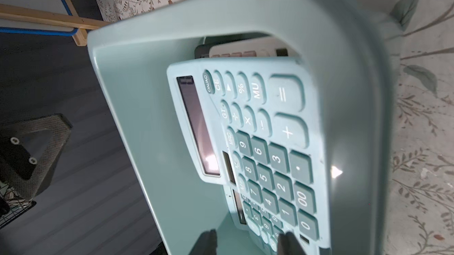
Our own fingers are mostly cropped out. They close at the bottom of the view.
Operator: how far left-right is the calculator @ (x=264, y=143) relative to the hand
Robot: 1.0 cm to the right
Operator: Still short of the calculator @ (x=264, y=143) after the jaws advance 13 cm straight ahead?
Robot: no
